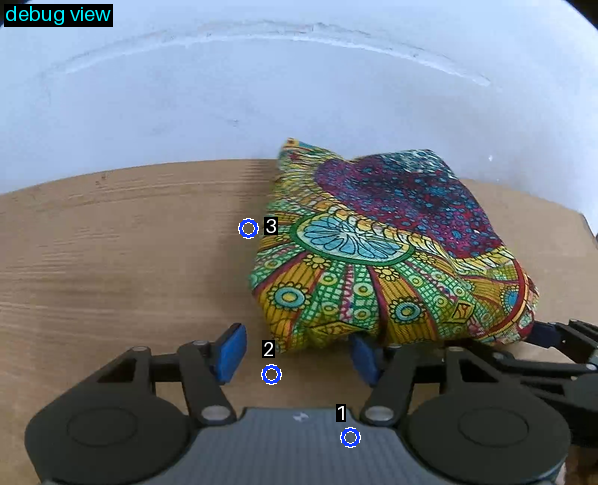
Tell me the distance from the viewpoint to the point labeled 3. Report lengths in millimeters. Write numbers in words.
three hundred millimetres
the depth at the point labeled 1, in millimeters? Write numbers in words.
fifty-one millimetres
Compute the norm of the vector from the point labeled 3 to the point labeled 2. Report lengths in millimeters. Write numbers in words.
one hundred sixty-two millimetres
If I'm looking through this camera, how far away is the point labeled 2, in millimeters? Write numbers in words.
one hundred ninety-eight millimetres
